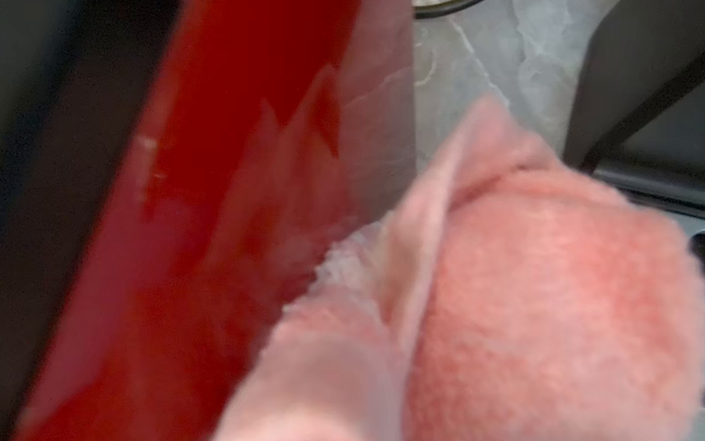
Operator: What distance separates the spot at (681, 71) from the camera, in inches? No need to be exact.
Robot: I'd say 5 inches.
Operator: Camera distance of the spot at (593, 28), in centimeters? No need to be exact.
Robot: The depth is 24 centimeters.
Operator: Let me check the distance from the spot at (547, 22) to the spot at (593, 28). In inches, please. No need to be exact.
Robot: I get 1 inch.
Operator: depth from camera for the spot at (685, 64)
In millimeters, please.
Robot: 133 millimeters from the camera.
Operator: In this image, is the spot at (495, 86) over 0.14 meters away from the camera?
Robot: yes
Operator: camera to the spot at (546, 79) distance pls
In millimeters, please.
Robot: Estimated at 235 millimeters.
